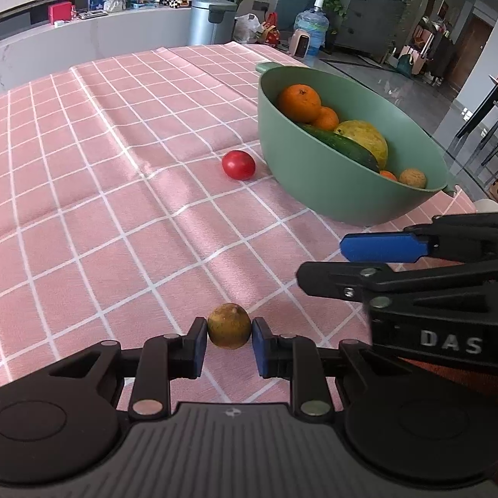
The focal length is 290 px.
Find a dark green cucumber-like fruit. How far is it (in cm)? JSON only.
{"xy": [345, 146], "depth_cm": 18.2}
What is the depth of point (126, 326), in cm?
16.6
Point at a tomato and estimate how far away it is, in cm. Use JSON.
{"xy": [238, 165], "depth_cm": 23.7}
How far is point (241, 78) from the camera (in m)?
0.389
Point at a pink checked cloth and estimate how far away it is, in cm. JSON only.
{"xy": [85, 211], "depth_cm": 20.4}
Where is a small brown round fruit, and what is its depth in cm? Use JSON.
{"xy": [228, 322], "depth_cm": 14.2}
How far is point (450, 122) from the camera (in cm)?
201.0
